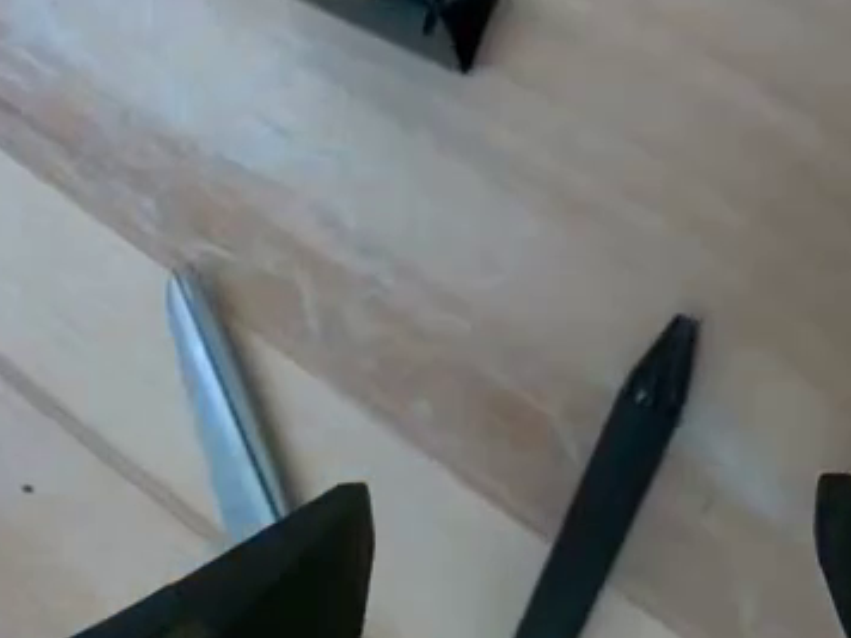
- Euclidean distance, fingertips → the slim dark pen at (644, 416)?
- about 1.5cm
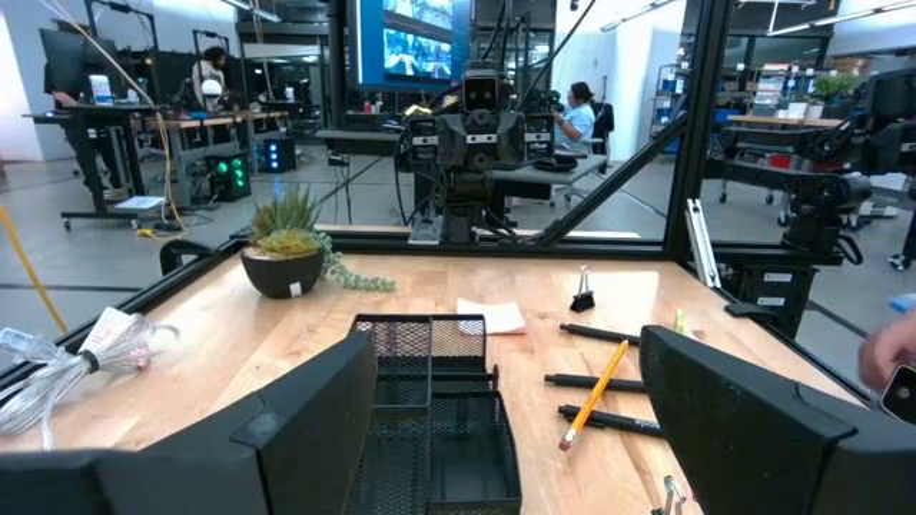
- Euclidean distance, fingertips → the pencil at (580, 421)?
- about 28.0cm
